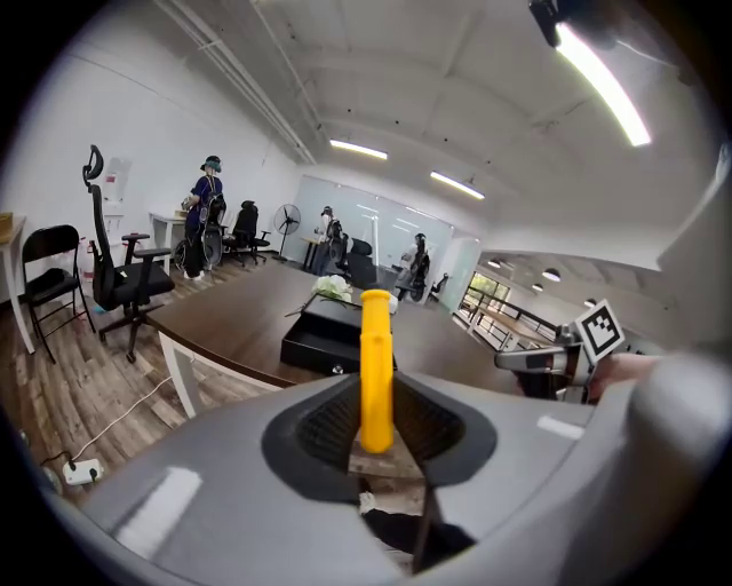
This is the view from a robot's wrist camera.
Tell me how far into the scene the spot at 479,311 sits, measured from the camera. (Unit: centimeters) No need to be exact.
247 centimeters

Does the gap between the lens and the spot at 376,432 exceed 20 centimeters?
No

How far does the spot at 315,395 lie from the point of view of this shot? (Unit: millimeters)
75 millimeters

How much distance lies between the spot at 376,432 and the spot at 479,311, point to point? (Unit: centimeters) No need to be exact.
297 centimeters

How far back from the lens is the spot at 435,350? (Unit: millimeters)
581 millimeters

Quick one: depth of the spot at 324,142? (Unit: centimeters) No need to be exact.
349 centimeters

